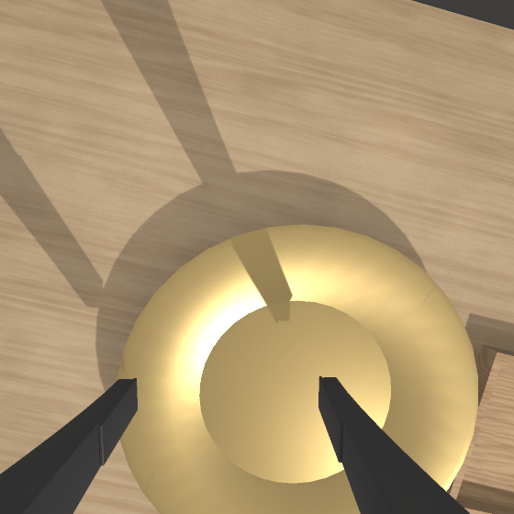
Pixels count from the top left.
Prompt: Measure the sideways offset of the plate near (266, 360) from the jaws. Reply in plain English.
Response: It's 1.8 cm to the right.

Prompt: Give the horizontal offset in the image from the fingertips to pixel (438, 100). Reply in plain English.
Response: For pixel (438, 100): 10.3 cm to the right.

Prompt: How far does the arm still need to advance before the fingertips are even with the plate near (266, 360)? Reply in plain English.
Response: That'd be 2.0 cm.

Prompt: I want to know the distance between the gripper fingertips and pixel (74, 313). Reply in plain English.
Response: Around 8.9 cm to pixel (74, 313).

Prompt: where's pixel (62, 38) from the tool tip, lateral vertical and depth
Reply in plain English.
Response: 7.8 cm to the left, 16.4 cm up and 2.3 cm forward in the gripper frame.

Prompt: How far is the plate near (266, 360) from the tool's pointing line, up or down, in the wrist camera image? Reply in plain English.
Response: Should be 0.6 cm up.

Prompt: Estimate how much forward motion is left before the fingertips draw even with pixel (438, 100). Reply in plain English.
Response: Approximately 2.4 cm.

